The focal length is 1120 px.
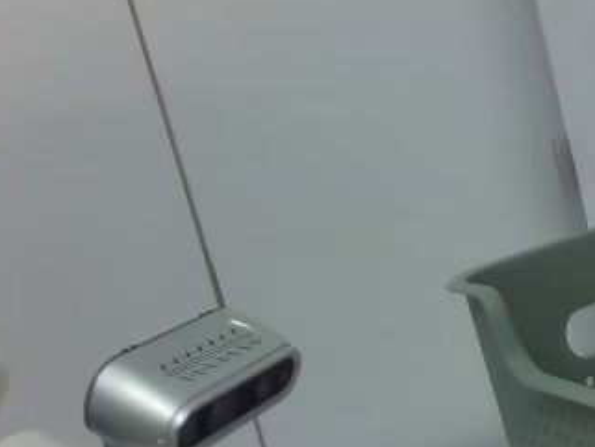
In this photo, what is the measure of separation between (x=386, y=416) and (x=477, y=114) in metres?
0.25

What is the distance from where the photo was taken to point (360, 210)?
864 mm

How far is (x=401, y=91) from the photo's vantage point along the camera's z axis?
2.843ft

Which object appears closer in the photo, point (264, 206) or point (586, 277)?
point (586, 277)

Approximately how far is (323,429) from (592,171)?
0.29 m

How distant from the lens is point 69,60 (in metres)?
0.80

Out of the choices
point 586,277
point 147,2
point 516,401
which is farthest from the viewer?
point 147,2

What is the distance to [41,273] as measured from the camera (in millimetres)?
800

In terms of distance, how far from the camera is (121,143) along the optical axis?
0.81 m

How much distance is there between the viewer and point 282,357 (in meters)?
0.49

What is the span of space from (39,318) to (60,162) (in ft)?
0.36

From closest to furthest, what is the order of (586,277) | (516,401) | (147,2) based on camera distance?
(516,401) < (586,277) < (147,2)

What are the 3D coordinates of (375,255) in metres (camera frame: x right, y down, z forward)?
(0.060, 0.024, 0.869)

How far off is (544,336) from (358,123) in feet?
1.09

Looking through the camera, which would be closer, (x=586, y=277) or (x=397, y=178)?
(x=586, y=277)

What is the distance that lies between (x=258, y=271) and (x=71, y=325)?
0.14m

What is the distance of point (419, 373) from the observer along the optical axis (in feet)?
2.89

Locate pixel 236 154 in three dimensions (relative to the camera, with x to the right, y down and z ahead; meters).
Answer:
(-0.045, -0.051, 0.838)

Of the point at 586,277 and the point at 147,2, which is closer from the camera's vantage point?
the point at 586,277

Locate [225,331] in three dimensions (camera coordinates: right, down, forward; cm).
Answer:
(-3.2, 4.8, 49.9)

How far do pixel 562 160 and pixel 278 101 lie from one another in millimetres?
232

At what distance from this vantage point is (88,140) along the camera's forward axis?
807 mm

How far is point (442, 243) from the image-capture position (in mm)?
881
